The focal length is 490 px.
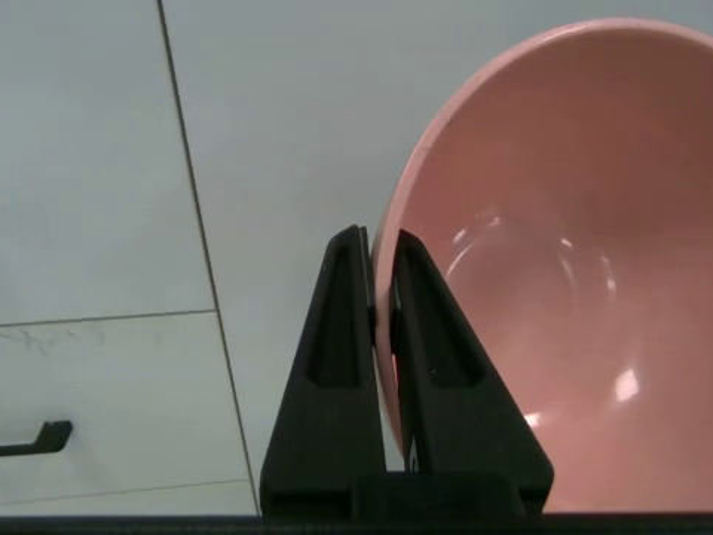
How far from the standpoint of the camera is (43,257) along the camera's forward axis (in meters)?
0.28

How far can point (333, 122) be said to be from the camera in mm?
256

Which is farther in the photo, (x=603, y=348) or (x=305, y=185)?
(x=305, y=185)

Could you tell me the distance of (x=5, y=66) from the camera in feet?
0.73

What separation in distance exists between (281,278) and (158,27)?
153 millimetres

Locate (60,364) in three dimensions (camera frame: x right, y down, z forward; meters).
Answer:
(-0.206, 0.068, 0.332)

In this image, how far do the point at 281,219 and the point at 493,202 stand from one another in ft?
0.49

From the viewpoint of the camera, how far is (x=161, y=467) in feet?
1.34

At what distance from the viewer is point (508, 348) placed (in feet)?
0.57

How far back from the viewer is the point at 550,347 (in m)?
0.18

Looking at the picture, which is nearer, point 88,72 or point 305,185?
point 88,72

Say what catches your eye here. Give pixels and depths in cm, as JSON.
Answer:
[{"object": "bowl", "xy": [611, 268], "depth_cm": 17.9}]

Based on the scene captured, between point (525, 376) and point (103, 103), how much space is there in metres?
0.23

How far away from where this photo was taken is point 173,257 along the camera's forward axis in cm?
29.1

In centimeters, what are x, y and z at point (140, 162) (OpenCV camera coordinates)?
(-11.4, -5.6, 25.6)

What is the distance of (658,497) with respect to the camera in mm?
160

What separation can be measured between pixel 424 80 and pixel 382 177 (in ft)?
0.18

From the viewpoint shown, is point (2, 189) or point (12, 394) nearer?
point (2, 189)
